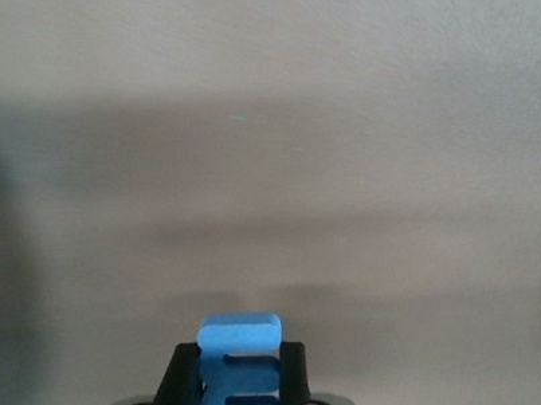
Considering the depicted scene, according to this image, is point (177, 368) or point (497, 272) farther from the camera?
point (497, 272)

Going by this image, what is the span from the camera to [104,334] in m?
0.184

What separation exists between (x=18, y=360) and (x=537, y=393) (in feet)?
0.617

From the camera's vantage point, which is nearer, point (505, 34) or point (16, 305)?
point (505, 34)

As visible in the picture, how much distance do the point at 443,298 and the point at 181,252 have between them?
0.092 m

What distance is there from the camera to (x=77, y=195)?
0.560 ft

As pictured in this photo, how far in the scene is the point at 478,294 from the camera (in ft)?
0.598

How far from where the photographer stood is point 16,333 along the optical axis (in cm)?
18.3

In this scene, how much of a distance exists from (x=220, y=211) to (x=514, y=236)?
0.328ft

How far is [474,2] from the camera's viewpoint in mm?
156

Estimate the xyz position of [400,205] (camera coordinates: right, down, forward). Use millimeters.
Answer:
(43, 1, 173)

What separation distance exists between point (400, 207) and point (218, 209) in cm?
6.1

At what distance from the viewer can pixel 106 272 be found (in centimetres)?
17.8

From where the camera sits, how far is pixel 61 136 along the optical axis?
16.5cm

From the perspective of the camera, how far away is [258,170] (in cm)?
16.9

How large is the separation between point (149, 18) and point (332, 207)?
0.083 m

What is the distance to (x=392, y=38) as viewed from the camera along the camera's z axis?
15.9cm

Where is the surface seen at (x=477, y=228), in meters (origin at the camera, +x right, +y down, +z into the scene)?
(0.070, 0.009, 0.176)

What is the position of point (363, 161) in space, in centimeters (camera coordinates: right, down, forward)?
(3.0, -1.3, 16.9)

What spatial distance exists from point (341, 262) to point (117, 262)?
0.076m

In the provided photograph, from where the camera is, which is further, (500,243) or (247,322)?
(500,243)
